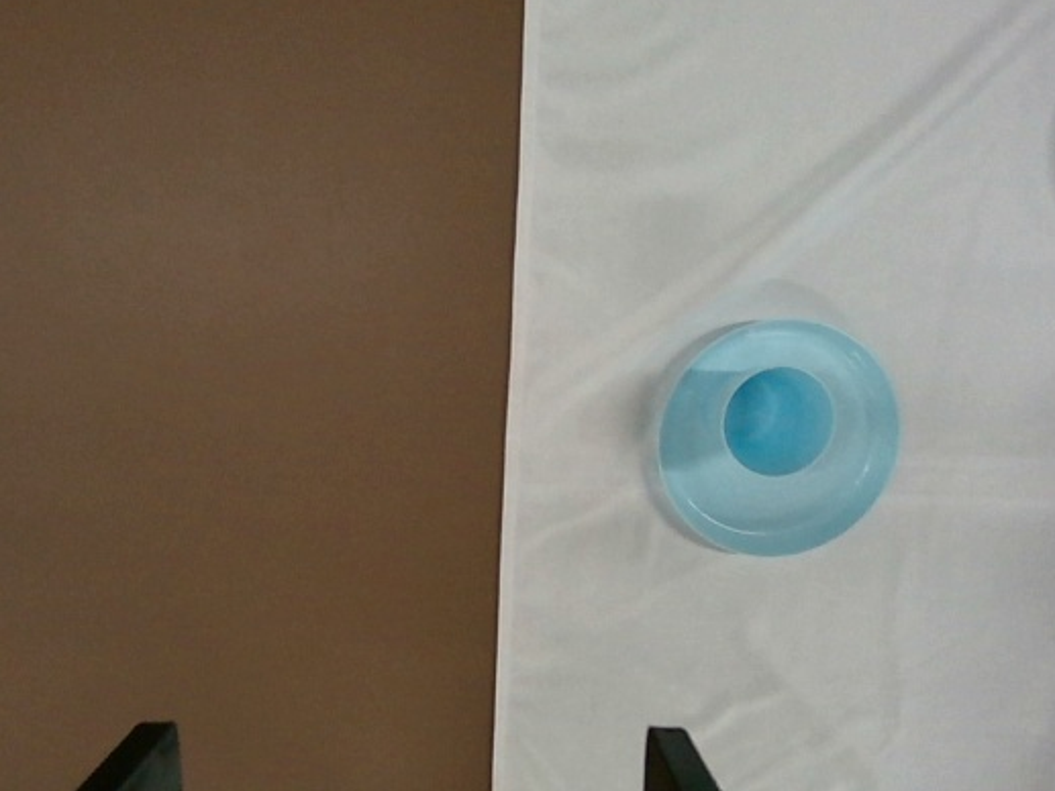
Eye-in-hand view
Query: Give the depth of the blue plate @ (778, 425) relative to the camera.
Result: 60.8 cm
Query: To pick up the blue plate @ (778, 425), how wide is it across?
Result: 18.6 cm
